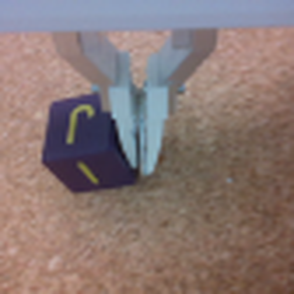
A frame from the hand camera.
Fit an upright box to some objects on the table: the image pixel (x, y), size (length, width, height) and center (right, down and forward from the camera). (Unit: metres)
1. dark purple cube: [82, 141]; [0.036, 0.033, 0.042]; [-0.026, -0.002, 0.179] m

